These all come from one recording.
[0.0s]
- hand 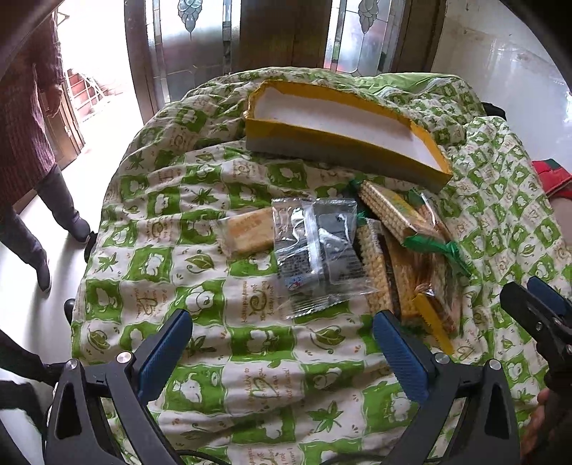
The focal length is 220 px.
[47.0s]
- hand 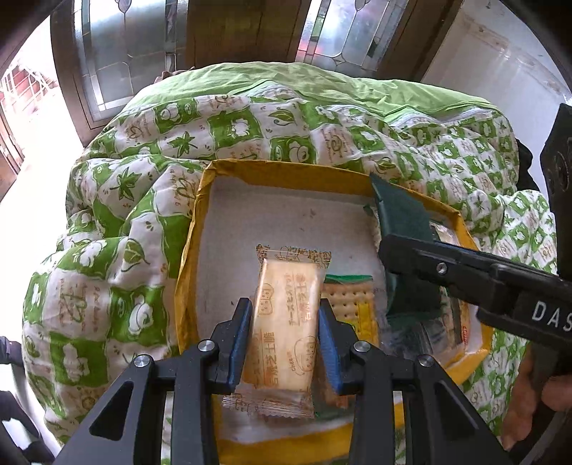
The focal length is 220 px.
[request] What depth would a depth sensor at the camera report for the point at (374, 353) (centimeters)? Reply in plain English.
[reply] Estimated at 7.1 centimetres.
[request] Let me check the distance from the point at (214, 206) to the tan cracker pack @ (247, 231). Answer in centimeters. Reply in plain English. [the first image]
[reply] Close to 4.8 centimetres.
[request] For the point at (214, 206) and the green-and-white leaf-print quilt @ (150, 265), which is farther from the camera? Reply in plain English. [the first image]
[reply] That would be the point at (214, 206).
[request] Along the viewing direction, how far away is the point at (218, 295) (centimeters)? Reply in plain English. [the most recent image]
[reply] It's roughly 13.6 centimetres from the lens.
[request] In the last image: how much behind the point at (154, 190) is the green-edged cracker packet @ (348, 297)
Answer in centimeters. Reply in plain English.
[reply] Depth difference is 2.5 centimetres.
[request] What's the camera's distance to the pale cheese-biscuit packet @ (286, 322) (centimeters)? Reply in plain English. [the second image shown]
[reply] Somewhere near 10.6 centimetres.
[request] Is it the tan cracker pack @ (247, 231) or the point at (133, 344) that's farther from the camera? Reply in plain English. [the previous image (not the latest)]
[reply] That's the tan cracker pack @ (247, 231).
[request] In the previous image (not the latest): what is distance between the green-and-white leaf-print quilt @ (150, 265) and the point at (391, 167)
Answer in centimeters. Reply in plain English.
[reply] Just about 28.0 centimetres.
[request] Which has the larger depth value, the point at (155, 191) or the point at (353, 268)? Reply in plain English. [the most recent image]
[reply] I think the point at (353, 268).
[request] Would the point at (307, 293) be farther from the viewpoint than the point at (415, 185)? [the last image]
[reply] no
